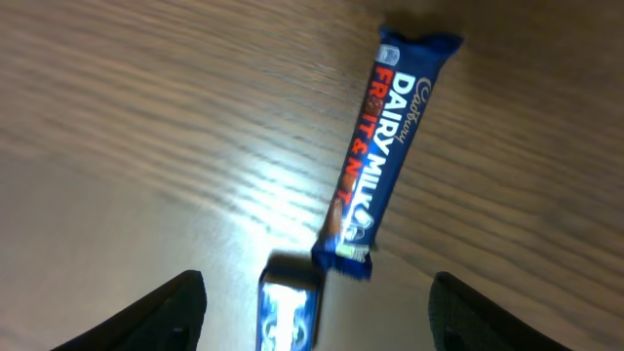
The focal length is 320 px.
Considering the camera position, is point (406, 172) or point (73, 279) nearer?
point (406, 172)

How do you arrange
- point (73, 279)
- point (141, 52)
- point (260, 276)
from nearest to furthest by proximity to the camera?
point (141, 52)
point (260, 276)
point (73, 279)

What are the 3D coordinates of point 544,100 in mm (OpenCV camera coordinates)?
(118, -39, 160)

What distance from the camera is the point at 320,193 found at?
19.5cm

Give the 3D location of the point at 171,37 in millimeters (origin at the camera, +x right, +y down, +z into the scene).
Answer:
(-81, -78, 176)

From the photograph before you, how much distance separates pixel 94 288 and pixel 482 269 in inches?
11.41

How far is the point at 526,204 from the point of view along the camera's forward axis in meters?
0.180

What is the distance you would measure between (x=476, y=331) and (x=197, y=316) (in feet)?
0.243

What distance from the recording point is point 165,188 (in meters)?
0.210

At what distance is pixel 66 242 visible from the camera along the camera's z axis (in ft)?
0.786

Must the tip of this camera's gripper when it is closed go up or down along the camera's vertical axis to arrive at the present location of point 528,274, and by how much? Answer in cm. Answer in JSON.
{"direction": "down", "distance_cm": 2.7}

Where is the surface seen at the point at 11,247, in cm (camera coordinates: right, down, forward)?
(-24.2, 5.7, 25.0)

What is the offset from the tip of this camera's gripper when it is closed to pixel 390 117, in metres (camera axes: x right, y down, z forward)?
(0.038, -0.063, 0.060)

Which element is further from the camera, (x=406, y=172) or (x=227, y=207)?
(x=227, y=207)

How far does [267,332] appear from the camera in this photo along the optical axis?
210 millimetres

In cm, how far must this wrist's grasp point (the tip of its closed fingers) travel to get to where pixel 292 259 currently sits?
12.3

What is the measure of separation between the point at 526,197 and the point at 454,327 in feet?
0.443

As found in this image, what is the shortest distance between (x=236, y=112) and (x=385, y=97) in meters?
0.086

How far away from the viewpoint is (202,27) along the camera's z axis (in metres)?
0.172

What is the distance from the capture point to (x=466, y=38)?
0.512 ft

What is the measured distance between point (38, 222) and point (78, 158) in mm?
72

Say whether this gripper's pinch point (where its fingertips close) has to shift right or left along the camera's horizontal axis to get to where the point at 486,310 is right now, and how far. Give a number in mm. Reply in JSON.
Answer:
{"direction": "right", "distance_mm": 38}

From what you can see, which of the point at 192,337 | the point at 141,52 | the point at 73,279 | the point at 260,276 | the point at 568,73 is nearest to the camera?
the point at 192,337

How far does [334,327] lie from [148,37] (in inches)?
8.83

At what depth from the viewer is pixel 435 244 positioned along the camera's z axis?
196 millimetres

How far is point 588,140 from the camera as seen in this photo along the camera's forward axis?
164 mm

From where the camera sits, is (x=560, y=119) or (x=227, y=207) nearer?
(x=560, y=119)
